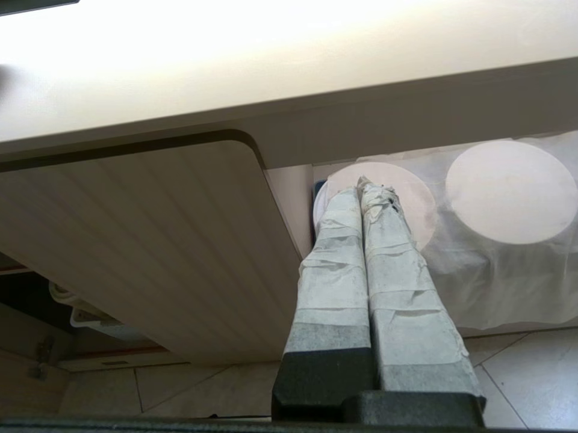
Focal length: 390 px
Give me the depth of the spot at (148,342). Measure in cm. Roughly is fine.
116 cm
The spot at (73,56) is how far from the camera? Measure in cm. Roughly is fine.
48 cm
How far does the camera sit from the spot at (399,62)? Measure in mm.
352 mm
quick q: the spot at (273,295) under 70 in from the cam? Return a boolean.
True
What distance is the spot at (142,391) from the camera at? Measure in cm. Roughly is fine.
119 cm
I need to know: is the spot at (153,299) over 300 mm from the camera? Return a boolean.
True
